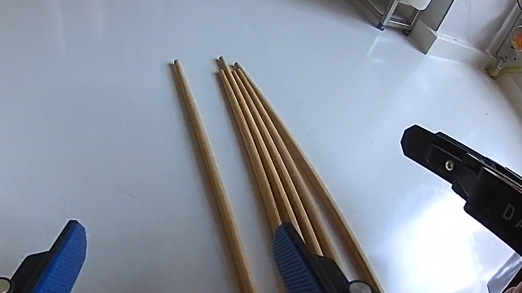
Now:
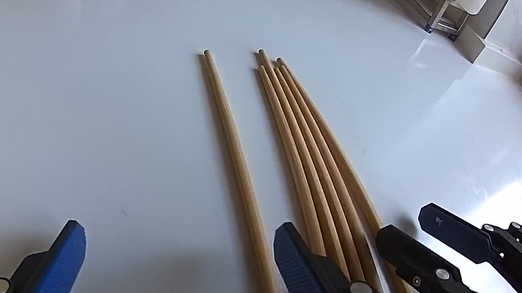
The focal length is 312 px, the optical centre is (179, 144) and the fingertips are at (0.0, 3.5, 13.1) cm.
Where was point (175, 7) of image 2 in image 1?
[148, 25]
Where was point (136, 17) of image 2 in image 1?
[116, 34]
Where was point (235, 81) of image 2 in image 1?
[200, 86]
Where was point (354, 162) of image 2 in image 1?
[305, 150]
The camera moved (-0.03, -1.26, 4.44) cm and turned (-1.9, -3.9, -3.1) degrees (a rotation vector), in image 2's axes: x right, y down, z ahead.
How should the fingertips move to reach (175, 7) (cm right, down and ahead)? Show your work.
Match in image 1: (148, 25)
Lens distortion: small
Without the rotation = (148, 25) rotated by (1.9, 3.9, 3.1) degrees = (176, 13)
Shift in y = 13 - 7 = 6 px, too small to triangulate
Depth ≈ 24.8 cm
Right of the camera ≈ -0.4 cm
Down from the camera ≈ -11.7 cm
From the fingertips = (right, down, depth) - fingertips = (-0.4, -11.7, 24.8) - (0.0, 3.5, 13.1) = (-0.4, -15.2, 11.7) cm
Is that point where the fingertips would close? no
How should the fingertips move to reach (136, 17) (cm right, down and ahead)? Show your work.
Match in image 1: (116, 34)
Lens distortion: small
Without the rotation = (116, 34) rotated by (1.9, 3.9, 3.1) degrees = (143, 21)
Shift in x = 143 - 136 = 7 px, too small to triangulate
Depth ≈ 23.5 cm
Right of the camera ≈ -3.5 cm
Down from the camera ≈ -10.3 cm
From the fingertips = (right, down, depth) - fingertips = (-3.5, -10.3, 23.5) - (0.0, 3.5, 13.1) = (-3.5, -13.8, 10.4) cm
Is that point where the fingertips would close? no
